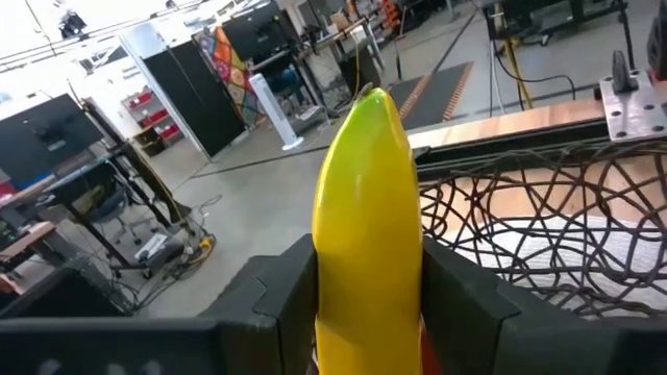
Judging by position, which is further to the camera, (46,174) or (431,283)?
(46,174)

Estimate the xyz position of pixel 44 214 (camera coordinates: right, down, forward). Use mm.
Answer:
(-2169, 174, 2478)

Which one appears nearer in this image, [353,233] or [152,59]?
[353,233]

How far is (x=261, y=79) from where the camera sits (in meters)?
3.424

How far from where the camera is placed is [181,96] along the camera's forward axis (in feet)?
14.859

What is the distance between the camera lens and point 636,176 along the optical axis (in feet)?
1.117

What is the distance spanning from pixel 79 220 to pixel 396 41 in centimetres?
459.8

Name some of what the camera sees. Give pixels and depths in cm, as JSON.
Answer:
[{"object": "banana", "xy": [367, 240], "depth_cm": 8.4}]

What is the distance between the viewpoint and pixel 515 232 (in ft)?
1.029

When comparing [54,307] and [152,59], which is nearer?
[54,307]

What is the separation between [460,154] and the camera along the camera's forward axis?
20.70 inches

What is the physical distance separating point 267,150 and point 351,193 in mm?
4324

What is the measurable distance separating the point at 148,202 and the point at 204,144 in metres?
1.981

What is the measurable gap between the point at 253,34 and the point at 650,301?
12.771 feet

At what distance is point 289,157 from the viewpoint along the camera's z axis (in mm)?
3685

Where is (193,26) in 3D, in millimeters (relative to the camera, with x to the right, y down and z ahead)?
(-2004, -2299, 4688)

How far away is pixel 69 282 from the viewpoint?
6.565 feet

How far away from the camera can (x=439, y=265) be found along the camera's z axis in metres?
0.083
